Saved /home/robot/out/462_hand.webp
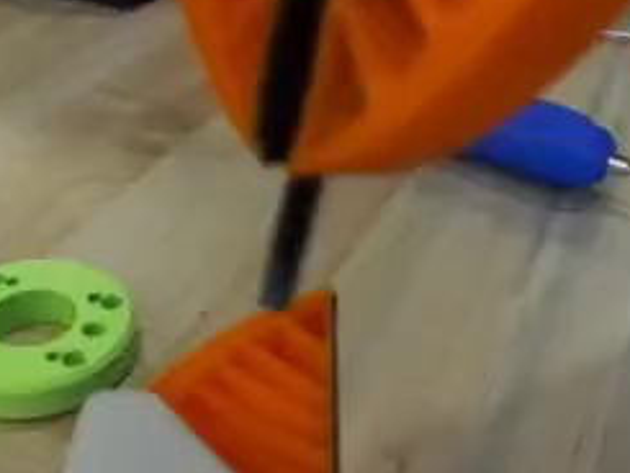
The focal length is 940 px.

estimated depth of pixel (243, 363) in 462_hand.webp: 17.4 cm
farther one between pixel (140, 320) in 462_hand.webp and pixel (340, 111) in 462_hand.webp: Pixel (140, 320) in 462_hand.webp
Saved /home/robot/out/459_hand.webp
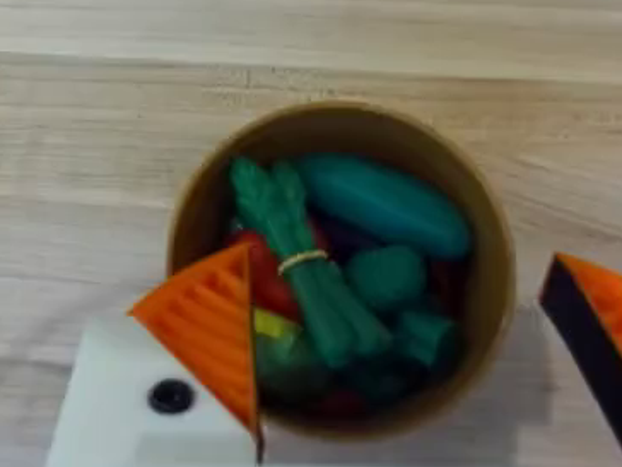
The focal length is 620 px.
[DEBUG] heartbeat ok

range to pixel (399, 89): 37.2 cm
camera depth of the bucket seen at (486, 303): 26.8 cm
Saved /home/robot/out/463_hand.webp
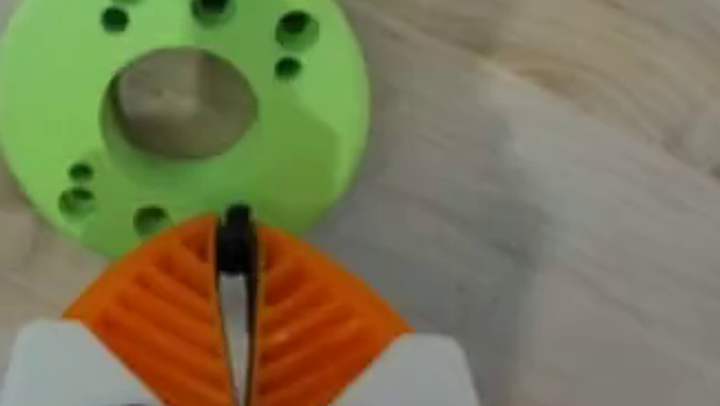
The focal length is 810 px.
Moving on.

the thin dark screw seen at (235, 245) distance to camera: 18.1 cm
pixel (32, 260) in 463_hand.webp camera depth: 22.1 cm
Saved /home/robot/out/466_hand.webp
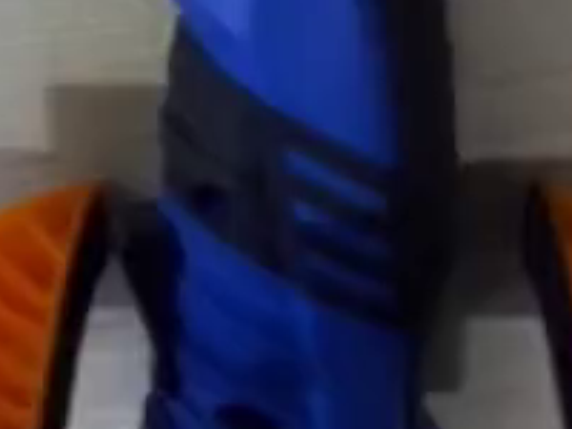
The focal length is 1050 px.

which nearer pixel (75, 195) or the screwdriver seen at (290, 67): The screwdriver seen at (290, 67)
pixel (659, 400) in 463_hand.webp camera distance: 28.6 cm
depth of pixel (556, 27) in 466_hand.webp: 18.2 cm
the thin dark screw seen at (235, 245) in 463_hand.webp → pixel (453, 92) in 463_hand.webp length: 7.3 cm
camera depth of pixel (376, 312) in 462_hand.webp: 45.3 cm
